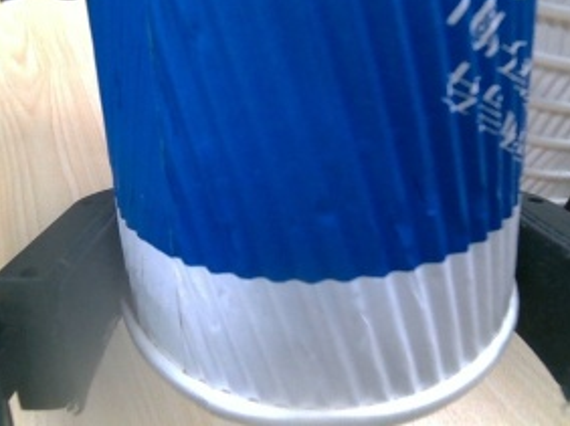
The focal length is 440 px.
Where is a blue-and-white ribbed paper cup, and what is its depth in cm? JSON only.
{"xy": [314, 63], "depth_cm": 4.8}
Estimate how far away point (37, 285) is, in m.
0.063
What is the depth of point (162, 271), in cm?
6.3
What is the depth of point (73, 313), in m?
0.066
